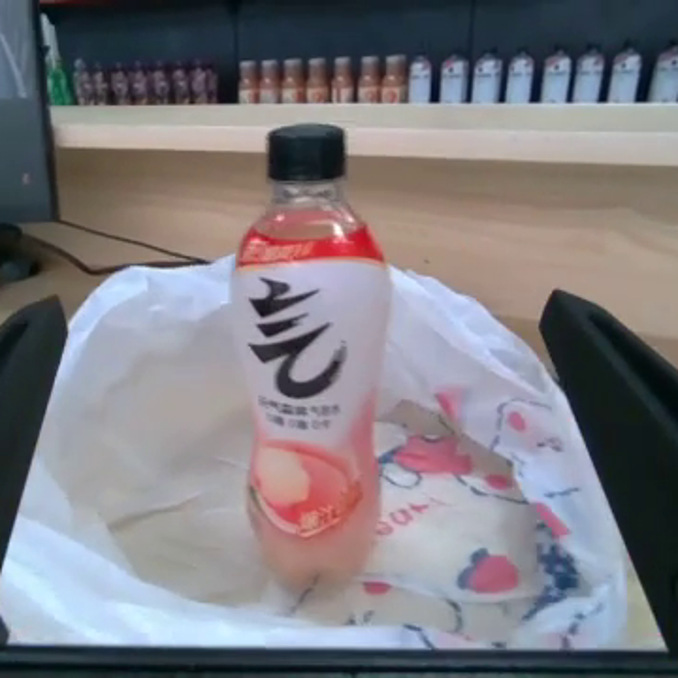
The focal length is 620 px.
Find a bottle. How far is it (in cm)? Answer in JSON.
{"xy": [309, 300], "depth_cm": 22.3}
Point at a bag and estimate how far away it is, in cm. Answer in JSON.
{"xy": [91, 565], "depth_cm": 24.5}
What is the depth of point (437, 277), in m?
0.556
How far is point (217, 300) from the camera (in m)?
0.352
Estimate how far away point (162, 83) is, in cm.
192.9
